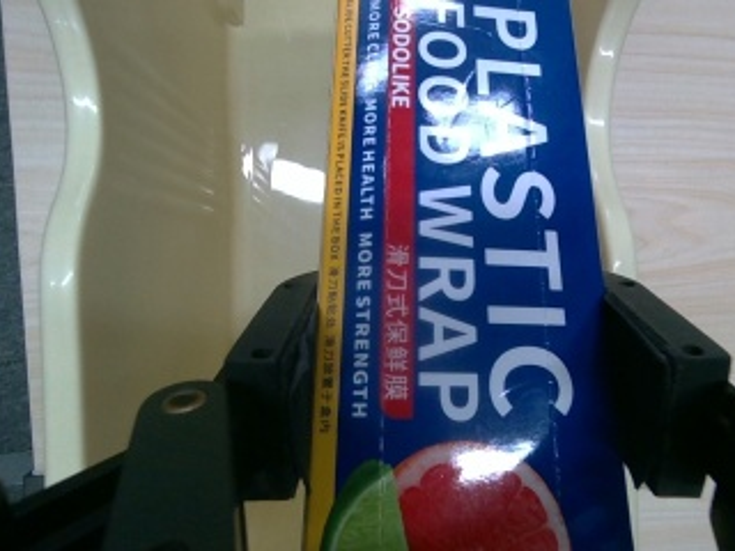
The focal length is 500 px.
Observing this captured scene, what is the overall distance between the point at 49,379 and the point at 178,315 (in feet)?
0.24

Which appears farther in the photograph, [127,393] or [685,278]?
[685,278]

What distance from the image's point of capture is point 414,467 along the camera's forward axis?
0.08 meters

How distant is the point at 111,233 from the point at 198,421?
0.11 m

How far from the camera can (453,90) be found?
110mm

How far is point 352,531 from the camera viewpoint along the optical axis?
0.08m

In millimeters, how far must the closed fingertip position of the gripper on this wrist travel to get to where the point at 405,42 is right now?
63

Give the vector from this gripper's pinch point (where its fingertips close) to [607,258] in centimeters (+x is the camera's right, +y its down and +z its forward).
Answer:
(5.5, -1.3, 3.5)

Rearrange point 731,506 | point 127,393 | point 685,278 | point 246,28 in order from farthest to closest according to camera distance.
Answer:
point 685,278
point 246,28
point 127,393
point 731,506

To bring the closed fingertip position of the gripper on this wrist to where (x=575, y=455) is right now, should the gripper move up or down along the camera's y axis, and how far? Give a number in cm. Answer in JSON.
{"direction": "down", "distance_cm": 2.3}

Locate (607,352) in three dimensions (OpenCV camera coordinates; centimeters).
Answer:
(4.3, 1.4, 8.6)

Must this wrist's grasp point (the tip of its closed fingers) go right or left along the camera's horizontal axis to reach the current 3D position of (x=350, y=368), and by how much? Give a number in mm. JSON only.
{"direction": "left", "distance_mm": 21}

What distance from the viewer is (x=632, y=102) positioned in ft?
0.99

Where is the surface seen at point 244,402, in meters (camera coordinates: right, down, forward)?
(-0.018, 0.018, 0.073)

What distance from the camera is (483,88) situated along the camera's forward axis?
112 millimetres

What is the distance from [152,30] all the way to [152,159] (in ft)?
0.16

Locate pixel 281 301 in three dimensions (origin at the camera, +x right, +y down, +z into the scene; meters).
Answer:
(-0.015, 0.005, 0.092)

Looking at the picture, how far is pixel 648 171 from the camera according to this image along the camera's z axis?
11.97 inches

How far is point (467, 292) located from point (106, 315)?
11.3cm

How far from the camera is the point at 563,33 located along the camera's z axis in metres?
0.12

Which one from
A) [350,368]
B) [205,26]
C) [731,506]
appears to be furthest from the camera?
[205,26]

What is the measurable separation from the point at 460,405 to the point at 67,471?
11.2cm

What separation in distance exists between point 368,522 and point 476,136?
0.250ft

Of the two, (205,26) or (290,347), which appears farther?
(205,26)

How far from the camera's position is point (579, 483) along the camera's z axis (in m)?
0.08

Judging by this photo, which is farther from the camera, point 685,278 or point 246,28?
point 685,278

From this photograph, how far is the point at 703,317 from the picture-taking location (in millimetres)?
311
